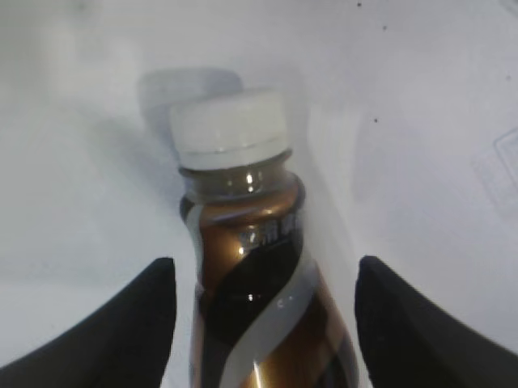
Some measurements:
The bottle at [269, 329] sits 0.7 in from the gripper's fingertips.
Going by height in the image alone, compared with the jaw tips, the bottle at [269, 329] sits lower.
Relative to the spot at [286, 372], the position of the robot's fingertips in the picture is higher.
